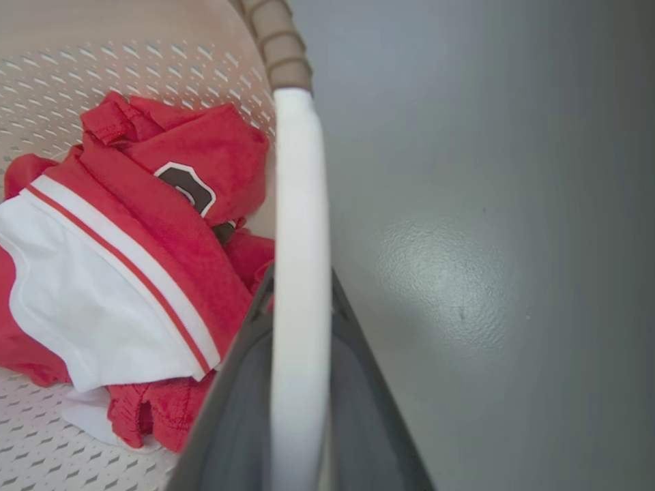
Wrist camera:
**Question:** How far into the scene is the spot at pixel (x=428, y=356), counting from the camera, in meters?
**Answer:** 0.206 meters

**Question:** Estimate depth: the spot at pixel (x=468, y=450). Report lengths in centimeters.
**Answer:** 19.9 centimeters

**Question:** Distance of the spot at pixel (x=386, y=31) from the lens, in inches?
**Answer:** 8.5 inches

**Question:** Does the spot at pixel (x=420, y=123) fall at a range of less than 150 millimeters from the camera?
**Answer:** no

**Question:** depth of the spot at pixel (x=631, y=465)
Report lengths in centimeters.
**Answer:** 18.7 centimeters

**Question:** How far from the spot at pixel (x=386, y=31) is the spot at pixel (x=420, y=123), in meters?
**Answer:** 0.066 meters

